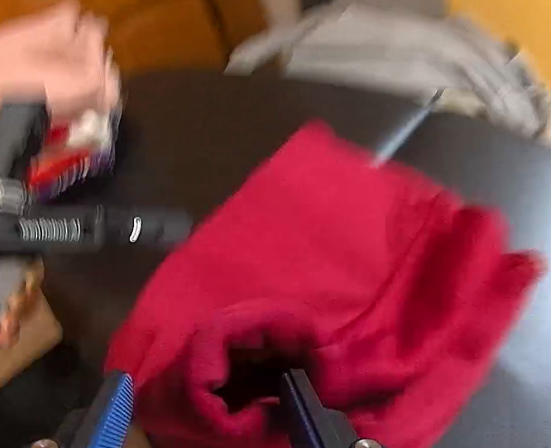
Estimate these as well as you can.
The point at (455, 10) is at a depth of 0.777 m.
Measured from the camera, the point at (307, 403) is 0.095 m away.
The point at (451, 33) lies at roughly 0.711 m from the camera.
